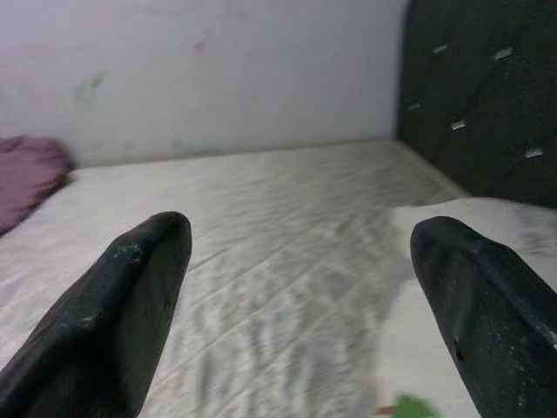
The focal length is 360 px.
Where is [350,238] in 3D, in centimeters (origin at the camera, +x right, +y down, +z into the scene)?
(15.3, 6.5, 77.9)

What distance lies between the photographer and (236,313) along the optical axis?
61.0cm

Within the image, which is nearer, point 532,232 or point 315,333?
point 532,232

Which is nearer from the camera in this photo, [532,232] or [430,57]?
[532,232]

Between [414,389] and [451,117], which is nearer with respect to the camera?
[414,389]

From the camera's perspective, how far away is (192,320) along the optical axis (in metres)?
0.60

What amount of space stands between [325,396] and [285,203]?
546 mm

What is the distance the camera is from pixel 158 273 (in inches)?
3.06

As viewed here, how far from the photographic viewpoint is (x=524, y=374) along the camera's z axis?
60 mm

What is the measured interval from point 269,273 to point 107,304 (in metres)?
0.65

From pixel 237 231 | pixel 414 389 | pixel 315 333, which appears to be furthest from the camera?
pixel 237 231

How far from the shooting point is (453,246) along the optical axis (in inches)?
3.14

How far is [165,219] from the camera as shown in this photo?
0.291 ft

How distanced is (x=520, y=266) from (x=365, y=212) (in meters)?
0.81

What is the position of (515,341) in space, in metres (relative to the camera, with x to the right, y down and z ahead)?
(0.041, 0.023, 0.061)

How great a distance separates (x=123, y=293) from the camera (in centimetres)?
6.3

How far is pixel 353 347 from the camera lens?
0.53 metres

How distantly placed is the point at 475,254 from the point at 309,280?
60.9 centimetres

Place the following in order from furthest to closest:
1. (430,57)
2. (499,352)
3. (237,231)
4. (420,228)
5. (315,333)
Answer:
(430,57)
(237,231)
(315,333)
(420,228)
(499,352)

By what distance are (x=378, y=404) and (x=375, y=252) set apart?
40.6 cm

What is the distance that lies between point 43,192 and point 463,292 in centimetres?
127.5

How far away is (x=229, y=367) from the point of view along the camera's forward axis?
20.32 inches

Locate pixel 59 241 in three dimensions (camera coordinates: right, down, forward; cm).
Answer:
(-54.3, 8.1, 86.6)
